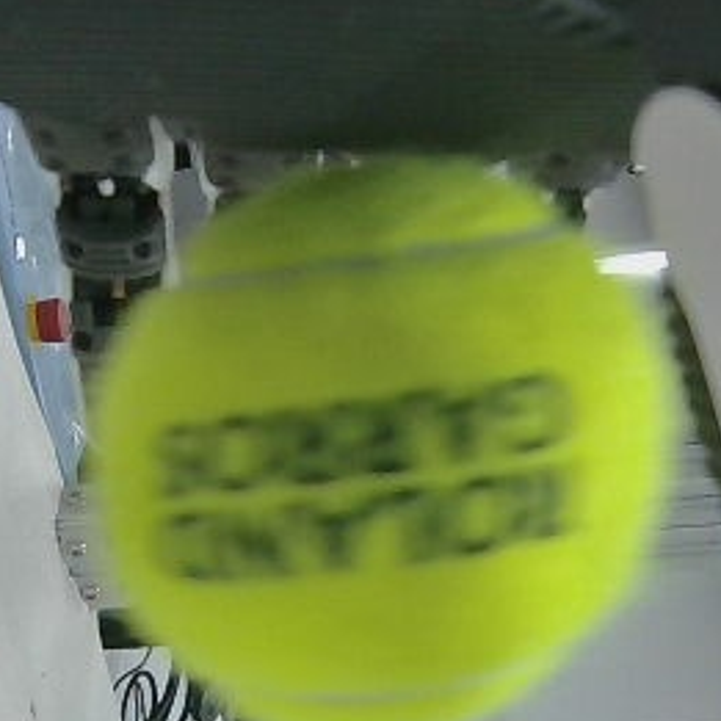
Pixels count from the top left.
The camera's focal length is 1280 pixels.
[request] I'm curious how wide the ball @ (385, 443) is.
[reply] Roughly 1.9 inches.
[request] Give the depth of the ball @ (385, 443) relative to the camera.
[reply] Maybe 3.9 inches.
